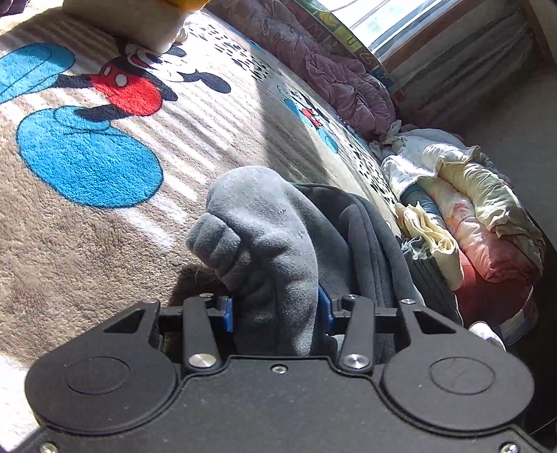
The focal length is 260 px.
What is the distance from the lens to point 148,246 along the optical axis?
0.13 m

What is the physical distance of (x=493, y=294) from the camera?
53.7 centimetres

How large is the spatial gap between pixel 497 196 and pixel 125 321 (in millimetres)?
892

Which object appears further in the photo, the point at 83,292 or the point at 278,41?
the point at 278,41

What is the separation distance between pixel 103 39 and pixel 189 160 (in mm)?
222

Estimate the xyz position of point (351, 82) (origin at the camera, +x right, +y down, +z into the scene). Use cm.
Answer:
(40.0, -79.0, 125.1)

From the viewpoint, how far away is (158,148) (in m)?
0.18

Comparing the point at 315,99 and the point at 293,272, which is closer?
the point at 293,272

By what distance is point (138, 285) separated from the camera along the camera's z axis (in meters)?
0.11

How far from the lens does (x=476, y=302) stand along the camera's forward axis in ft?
1.79

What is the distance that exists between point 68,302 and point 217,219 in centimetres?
8.3

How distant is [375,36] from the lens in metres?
1.30

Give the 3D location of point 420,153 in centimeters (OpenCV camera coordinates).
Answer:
(59.3, -29.7, 94.8)

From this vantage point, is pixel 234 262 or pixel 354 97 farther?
pixel 354 97

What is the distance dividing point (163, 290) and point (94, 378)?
8.1 cm

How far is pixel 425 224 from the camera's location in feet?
1.82

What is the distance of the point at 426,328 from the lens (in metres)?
0.08

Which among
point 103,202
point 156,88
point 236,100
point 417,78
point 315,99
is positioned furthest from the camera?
point 417,78

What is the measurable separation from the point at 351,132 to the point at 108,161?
1093mm

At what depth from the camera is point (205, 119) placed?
252 millimetres

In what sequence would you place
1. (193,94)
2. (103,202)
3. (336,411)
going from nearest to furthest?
(336,411) < (103,202) < (193,94)

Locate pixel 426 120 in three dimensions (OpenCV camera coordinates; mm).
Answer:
(1026, -728, 1500)

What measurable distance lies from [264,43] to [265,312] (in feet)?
4.07
